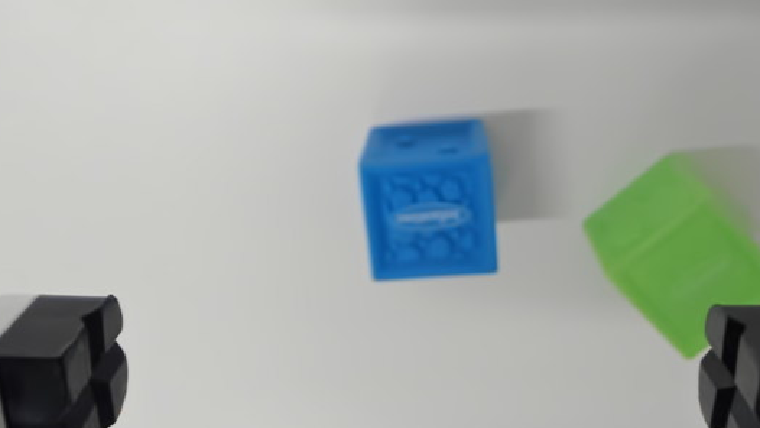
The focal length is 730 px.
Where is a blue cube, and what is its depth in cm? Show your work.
Position in the image: (425, 174)
Endpoints: (364, 205), (492, 194)
Apparent size = √((492 − 364)² + (205 − 194)²) = 128 px
Real size ≈ 5.2 cm
Distance from the camera = focal length × real size / apparent size = 730 × 5.2 / 128 = 29.7 cm
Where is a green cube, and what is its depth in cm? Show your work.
Position in the image: (669, 243)
Endpoints: (630, 299), (731, 216)
Apparent size = √((731 − 630)² + (299 − 216)²) = 131 px
Real size ≈ 5.3 cm
Distance from the camera = focal length × real size / apparent size = 730 × 5.3 / 131 = 29.5 cm
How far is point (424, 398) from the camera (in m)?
0.38
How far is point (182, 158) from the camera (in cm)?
35.1
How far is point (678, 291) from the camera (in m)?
0.31
